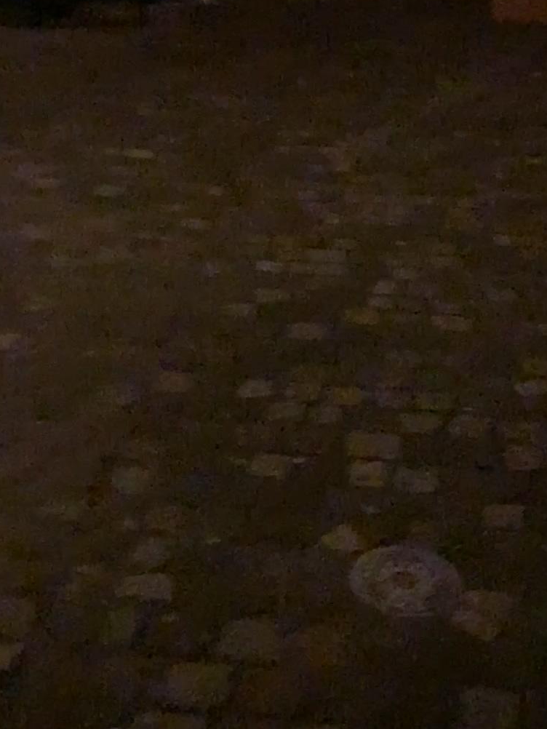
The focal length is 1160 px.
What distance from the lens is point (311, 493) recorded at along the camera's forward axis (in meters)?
2.29

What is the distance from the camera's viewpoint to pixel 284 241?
3482mm

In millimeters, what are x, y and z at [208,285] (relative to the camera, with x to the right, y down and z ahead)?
(-178, -216, 3171)

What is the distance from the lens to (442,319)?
3.02 meters

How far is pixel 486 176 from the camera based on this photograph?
404 centimetres

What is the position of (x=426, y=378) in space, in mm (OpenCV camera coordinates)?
(356, 31, 2722)

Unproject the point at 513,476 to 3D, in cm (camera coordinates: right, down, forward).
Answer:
(48, 22, 235)

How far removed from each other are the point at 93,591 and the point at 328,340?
1110 millimetres

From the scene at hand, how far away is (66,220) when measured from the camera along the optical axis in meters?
3.46

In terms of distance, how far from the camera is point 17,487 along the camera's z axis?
7.32 ft

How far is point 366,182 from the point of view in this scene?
3.93 m

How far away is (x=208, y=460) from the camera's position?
7.78 feet

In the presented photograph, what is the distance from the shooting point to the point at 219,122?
4305 millimetres
